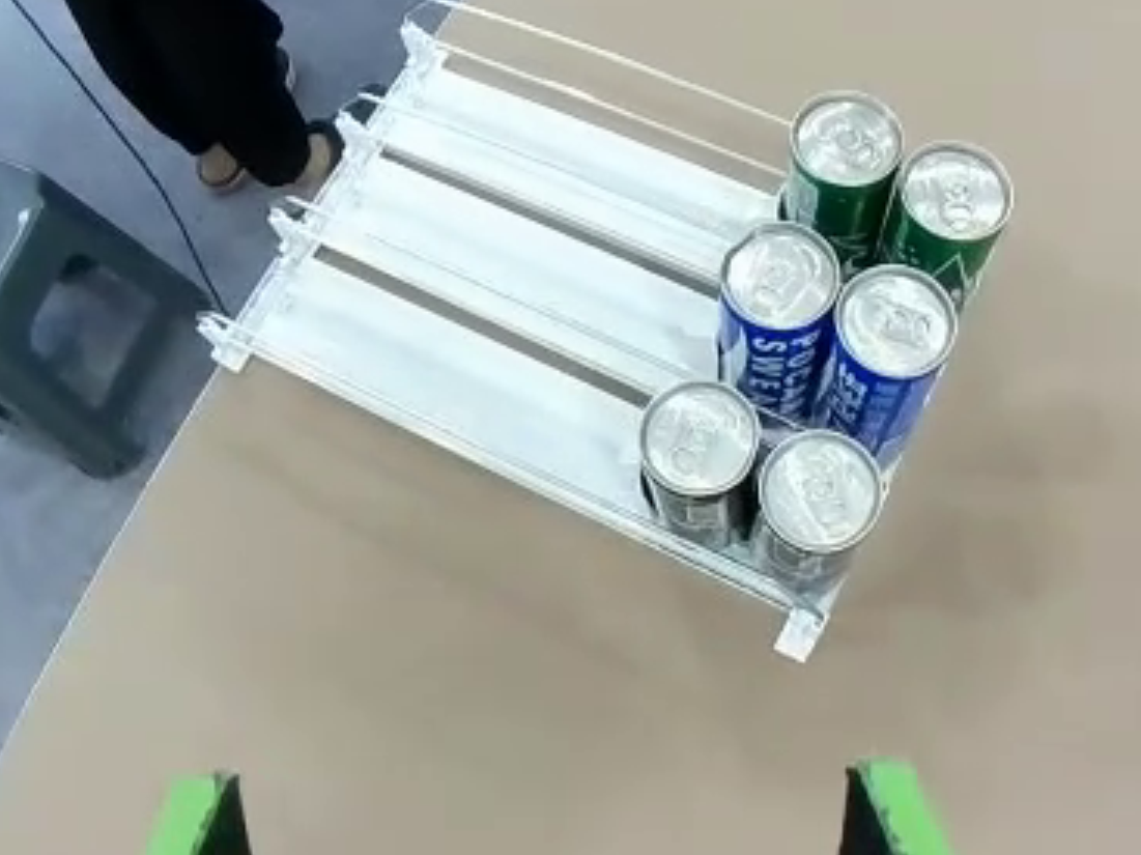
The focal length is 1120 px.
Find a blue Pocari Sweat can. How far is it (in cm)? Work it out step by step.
Location: (781, 275)
Opposite edges: (721, 308), (828, 327)
Size in pixels = √((828 - 721)² + (327 - 308)²) = 109 px
Physical size ≈ 4.6 cm
Depth = focal length · physical size / size in pixels = 1120 · 4.6 / 109 = 47.3 cm
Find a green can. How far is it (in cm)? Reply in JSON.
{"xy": [956, 197], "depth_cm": 46.7}
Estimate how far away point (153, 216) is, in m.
1.787
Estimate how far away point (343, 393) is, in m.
0.626
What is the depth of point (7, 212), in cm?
131.1
